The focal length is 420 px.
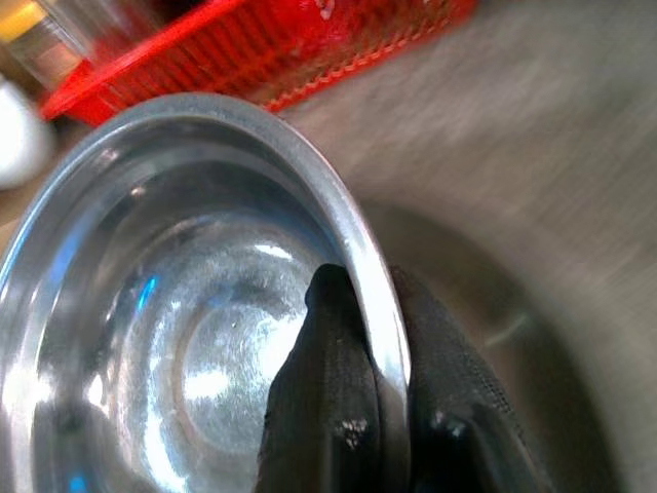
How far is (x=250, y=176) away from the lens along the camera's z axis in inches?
4.57

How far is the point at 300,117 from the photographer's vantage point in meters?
0.298

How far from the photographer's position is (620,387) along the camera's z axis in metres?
0.108

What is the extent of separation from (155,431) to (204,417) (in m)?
0.019

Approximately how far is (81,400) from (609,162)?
20.7cm

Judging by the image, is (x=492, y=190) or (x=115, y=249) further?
(x=492, y=190)

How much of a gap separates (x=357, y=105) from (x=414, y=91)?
0.039 metres

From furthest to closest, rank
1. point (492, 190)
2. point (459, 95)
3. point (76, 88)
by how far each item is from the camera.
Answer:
point (76, 88) → point (459, 95) → point (492, 190)

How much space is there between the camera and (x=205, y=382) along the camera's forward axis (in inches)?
5.27

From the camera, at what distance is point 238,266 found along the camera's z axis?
0.136 metres

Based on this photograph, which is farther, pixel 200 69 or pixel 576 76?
pixel 200 69

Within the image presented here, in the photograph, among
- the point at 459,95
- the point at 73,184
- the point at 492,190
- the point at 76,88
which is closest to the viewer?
the point at 73,184

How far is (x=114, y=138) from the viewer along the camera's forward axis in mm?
113

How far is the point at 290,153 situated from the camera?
78 mm

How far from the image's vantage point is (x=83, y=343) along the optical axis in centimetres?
14.3

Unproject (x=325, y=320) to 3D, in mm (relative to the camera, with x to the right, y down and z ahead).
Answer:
(0, 13, 68)

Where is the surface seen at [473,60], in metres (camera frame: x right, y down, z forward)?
(0.085, -0.108, 0.242)

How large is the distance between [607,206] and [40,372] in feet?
0.657

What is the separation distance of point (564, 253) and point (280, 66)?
8.41 inches

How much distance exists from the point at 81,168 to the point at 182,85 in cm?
17.7

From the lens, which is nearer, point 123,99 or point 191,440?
point 191,440

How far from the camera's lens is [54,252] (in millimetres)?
133

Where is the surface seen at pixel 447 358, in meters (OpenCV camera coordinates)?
(0.018, 0.017, 0.062)
